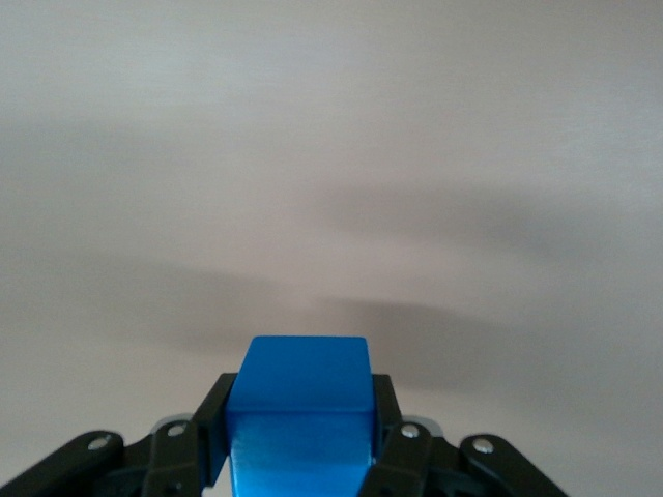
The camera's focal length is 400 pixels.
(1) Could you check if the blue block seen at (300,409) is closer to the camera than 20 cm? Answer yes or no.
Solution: Yes
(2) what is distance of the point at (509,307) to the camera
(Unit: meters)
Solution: 0.254 m
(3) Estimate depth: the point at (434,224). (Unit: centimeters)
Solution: 24.3 cm
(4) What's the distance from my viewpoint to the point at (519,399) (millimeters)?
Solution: 271 mm
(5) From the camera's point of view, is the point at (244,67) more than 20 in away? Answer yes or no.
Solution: No
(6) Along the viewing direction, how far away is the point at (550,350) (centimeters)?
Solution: 26.0 cm
